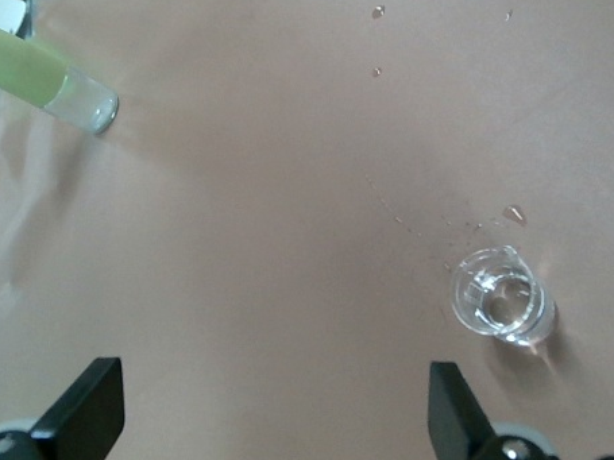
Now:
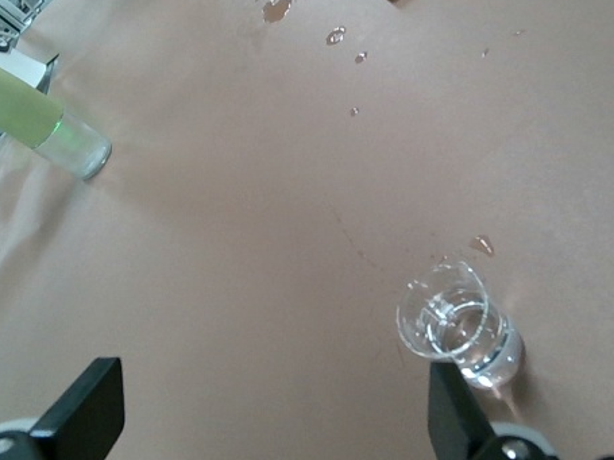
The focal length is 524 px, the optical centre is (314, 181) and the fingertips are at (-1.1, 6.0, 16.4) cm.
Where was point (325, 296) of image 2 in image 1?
[366, 260]
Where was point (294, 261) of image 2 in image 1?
[330, 225]
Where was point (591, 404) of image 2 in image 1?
out of view
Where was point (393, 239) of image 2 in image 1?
[428, 206]
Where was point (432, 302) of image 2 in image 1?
[477, 277]
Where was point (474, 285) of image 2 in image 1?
[517, 263]
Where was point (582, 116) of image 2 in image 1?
[609, 88]
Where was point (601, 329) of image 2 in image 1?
out of view
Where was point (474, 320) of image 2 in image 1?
[512, 288]
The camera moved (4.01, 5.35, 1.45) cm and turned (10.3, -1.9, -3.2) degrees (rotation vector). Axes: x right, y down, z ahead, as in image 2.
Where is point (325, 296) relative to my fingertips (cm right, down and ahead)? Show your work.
Match in image 1: (366, 260)
Lens distortion: small
Corrected for the turn = (366, 260) rotated by (-10.3, 1.9, 3.2) degrees = (379, 364)
Shift in y = 364 − 296 = 68 px
Pixels from centre = 364 − 181 = 183 px
Depth = (focal length × move down − pixels from centre × move ahead) ÷ shift = (524 × 5.35 − 183 × 1.45) ÷ 68 = (2803.4 − 265.35) ÷ 68 = 2538.05 ÷ 68 = 37.3 cm
Right of the camera = (x − centre x) × depth ÷ focal length = (325 − 314) × 37.3 ÷ 524 = 0.8 cm
Down from the camera = (y − centre y) × depth ÷ focal length = (296 − 181) × 37.3 ÷ 524 = 8.2 cm
From the fingertips = (right, down, depth) − fingertips = (0.8, 8.2, 37.3) − (-1.1, 6.0, 16.4) = (1.9, 2.2, 20.9) cm
Between the fingers? no
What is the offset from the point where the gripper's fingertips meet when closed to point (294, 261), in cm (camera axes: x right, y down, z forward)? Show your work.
Match in image 1: (330, 225)
Lens distortion: small
Corrected for the turn = (330, 225) rotated by (-10.3, 1.9, 3.2) degrees = (343, 324)
Shift in y = 324 − 261 = 63 px
Pixels from centre = 324 − 181 = 143 px
Depth = (focal length × move down − pixels from centre × move ahead) ÷ shift = (524 × 5.35 − 143 × 1.45) ÷ 63 = (2803.4 − 207.35) ÷ 63 = 2596.05 ÷ 63 = 41.2 cm
Right of the camera = (x − centre x) × depth ÷ focal length = (294 − 314) × 41.2 ÷ 524 = -1.6 cm
Down from the camera = (y − centre y) × depth ÷ focal length = (261 − 181) × 41.2 ÷ 524 = 6.3 cm
From the fingertips = (right, down, depth) − fingertips = (-1.6, 6.3, 41.2) − (-1.1, 6.0, 16.4) = (-0.5, 0.3, 24.8) cm
Between the fingers? no
